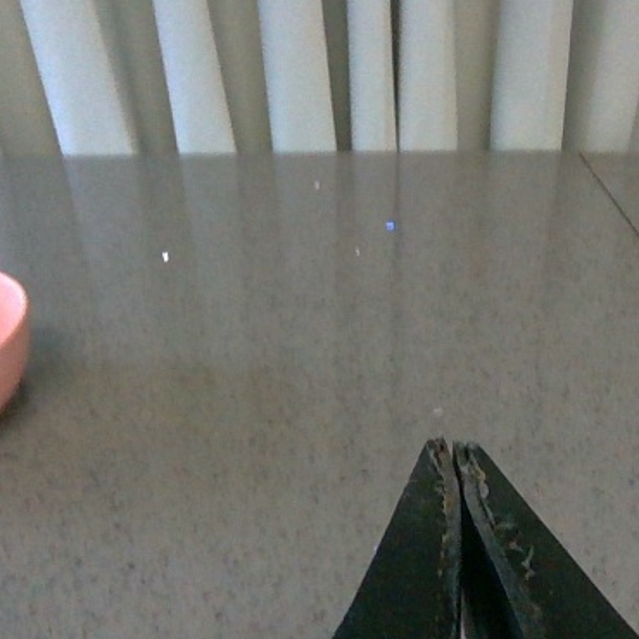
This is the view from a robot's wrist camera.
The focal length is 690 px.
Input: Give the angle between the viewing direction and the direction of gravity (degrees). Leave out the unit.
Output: 58
